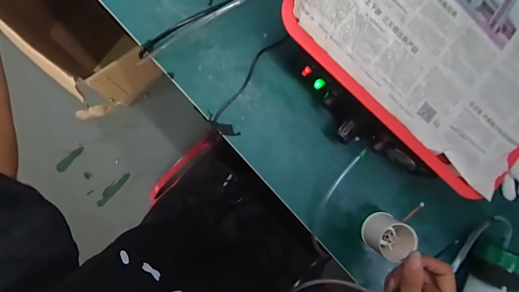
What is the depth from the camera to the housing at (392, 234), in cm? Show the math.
Edge pixels: (368, 215), (416, 250)
Physical size across the view: about 8.3 cm
Apparent size = sqrt((416 - 368)^2 + (250 - 215)^2) = 59 px
Focal length: about 330 px
Distance from the camera = focal length * physical size / apparent size = 330 * 8.3 / 59 = 46.4 cm
